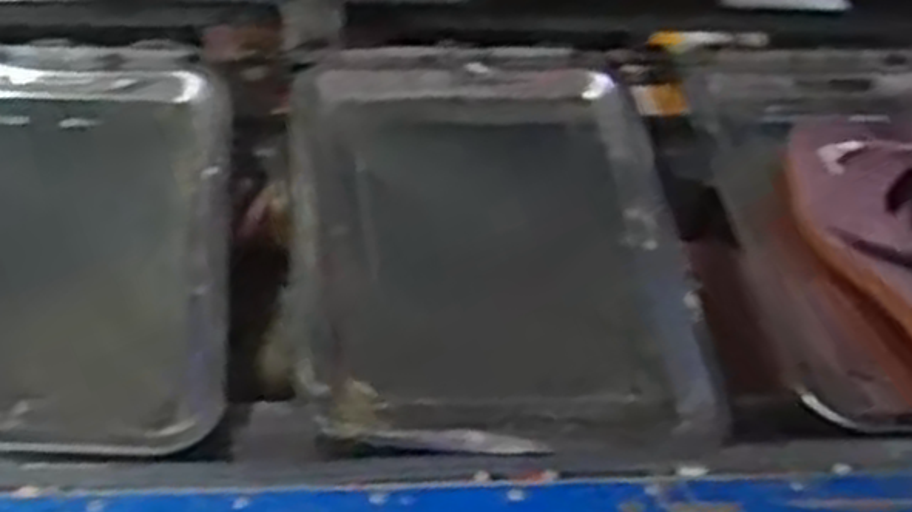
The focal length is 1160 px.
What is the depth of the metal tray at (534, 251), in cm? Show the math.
Opposite edges: (288, 293), (698, 293)
Physical span: about 29.3 cm
Span in pixels = 698 - 288 = 410 px
Depth = focal length * physical span / span in pixels = 1160 * 29.3 / 410 = 82.9 cm
